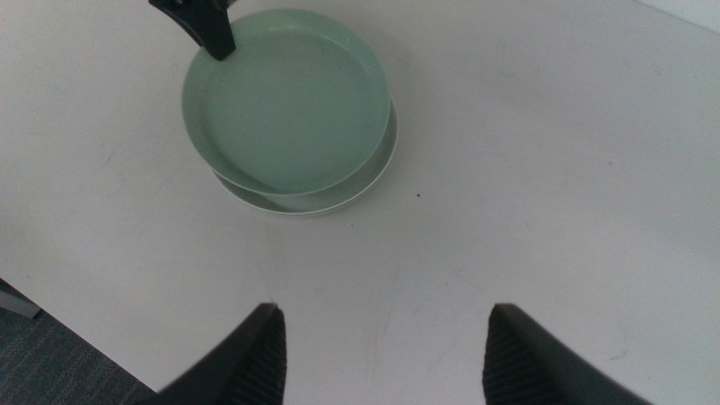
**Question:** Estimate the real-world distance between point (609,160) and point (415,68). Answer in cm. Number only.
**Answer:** 21.4

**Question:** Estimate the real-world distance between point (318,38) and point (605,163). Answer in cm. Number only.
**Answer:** 30.8

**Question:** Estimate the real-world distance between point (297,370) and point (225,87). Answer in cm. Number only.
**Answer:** 26.6

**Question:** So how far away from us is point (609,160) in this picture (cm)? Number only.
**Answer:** 49.4

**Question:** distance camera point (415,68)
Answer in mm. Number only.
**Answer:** 545

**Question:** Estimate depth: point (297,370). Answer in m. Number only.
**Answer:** 0.419

